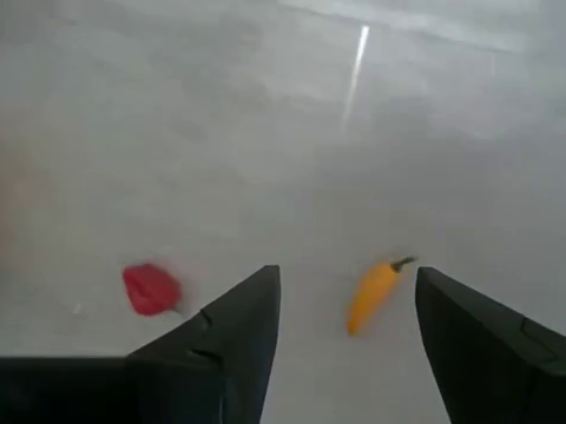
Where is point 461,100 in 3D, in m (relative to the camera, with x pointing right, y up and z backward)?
(0.094, 0.059, -0.194)

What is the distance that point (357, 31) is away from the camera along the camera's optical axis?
20.0cm

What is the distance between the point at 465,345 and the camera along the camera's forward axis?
74mm

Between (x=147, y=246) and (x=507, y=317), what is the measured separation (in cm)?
24.3

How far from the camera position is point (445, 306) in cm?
8.3

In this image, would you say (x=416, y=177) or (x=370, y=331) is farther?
(x=370, y=331)

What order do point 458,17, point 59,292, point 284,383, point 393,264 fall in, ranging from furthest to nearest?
point 59,292 → point 284,383 → point 393,264 → point 458,17

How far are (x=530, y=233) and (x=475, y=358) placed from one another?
6.39 inches

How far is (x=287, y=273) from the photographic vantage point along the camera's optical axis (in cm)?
24.6

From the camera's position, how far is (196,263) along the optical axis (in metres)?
0.264

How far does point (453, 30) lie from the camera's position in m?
0.187

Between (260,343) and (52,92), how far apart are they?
25.9 cm

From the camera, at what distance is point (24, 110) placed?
0.274 metres

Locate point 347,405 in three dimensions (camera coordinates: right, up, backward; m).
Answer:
(0.044, -0.133, -0.256)

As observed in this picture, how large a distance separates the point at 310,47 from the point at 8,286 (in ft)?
0.973

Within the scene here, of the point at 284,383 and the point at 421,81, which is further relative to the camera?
the point at 284,383

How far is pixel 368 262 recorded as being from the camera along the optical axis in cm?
22.9
